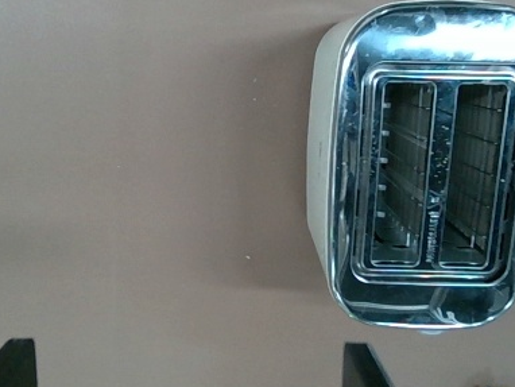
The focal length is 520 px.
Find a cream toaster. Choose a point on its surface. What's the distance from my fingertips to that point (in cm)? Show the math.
Where the fingertips would meet: at (194, 354), depth ~ 16.4 cm
Cream toaster: at (429, 177), depth ~ 38.0 cm
Ahead = object depth - fingertip depth = 38.0 - 16.4 = 21.6 cm
Right of the fingertips ~ 15.7 cm
Down from the fingertips ~ -5.0 cm
Distance = sqrt(ahead**2 + right**2 + down**2) = sqrt(21.6**2 + 15.7**2 + (-5.0)**2) = 27.2 cm
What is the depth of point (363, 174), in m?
0.384
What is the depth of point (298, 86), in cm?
55.2
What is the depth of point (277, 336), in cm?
60.7
